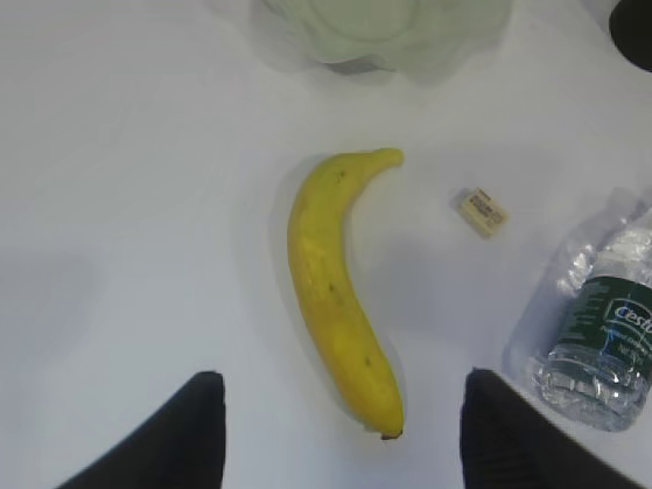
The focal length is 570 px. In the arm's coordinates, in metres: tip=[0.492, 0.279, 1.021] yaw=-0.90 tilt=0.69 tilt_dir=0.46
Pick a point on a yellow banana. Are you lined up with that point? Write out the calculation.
Yellow banana: at (337, 321)
Spot straight below the gripper: (267, 429)
Gap right in the image ≈ 0.036 m
Gap up in the image ≈ 0.060 m
Image right, in the arm's axes = (cos(yaw), sin(yaw)) = (cos(-0.90), sin(-0.90)) = (0.622, -0.783)
Image up, in the arm's axes = (-sin(yaw), cos(yaw)) = (0.783, 0.622)
Move = gap right × image right + gap up × image up = 0.036 × (0.622, -0.783) + 0.060 × (0.783, 0.622) = (0.069, 0.009) m
Target = tip + move = (0.492, 0.279) + (0.069, 0.009) = (0.561, 0.288) m
Length of the move = √(0.069² + 0.009²) = 0.070 m
Lined up (within 0.02 m)? 0.070 ≥ 0.02, so no
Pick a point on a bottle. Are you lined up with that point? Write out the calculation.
Bottle: at (596, 374)
Spot straight below the gripper: (267, 429)
Gap right in the image ≈ 0.186 m
Gap up in the image ≈ 0.033 m
Image right, in the arm's axes = (cos(yaw), sin(yaw)) = (cos(-0.90), sin(-0.90)) = (0.622, -0.783)
Image up, in the arm's axes = (-sin(yaw), cos(yaw)) = (0.783, 0.622)
Move = gap right × image right + gap up × image up = 0.186 × (0.622, -0.783) + 0.033 × (0.783, 0.622) = (0.142, -0.125) m
Target = tip + move = (0.492, 0.279) + (0.142, -0.125) = (0.634, 0.154) m
Length of the move = √(0.142² + (-0.125)²) = 0.189 m
Lined up (within 0.02 m)? 0.189 ≥ 0.02, so no
